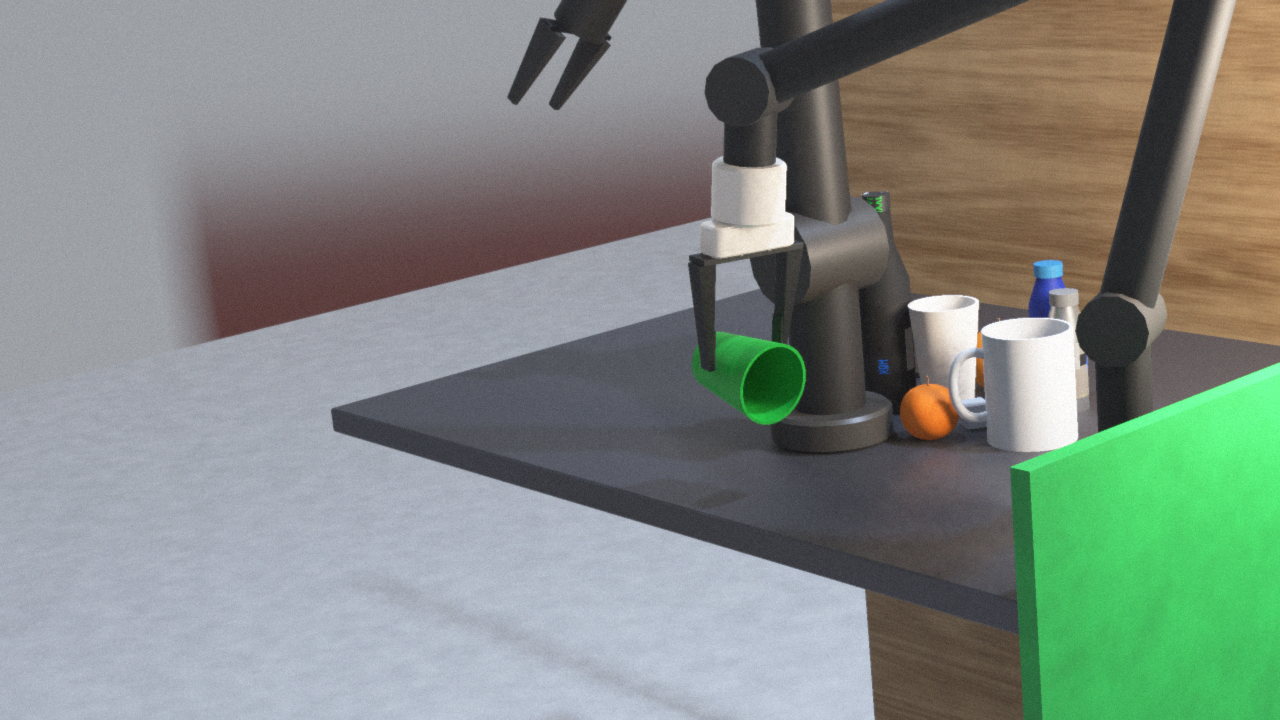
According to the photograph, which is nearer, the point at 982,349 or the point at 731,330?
the point at 982,349

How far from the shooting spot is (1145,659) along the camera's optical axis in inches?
69.52

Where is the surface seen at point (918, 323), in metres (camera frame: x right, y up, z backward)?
(0.293, 0.038, -2.216)

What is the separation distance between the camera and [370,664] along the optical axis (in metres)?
3.945

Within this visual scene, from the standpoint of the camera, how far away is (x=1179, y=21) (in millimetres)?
1723

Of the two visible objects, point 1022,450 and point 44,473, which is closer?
point 1022,450

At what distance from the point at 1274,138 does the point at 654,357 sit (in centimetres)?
77.5

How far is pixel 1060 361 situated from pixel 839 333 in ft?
0.729

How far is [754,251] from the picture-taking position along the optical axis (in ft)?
6.423

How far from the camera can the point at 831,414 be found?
2.145 meters

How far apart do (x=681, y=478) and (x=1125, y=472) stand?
524mm

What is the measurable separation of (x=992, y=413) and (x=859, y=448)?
0.139 m

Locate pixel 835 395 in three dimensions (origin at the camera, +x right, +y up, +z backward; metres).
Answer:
(0.199, -0.036, -2.140)

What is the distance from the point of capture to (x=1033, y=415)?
2067mm

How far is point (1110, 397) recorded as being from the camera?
72.03 inches

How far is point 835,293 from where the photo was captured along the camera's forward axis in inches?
83.31

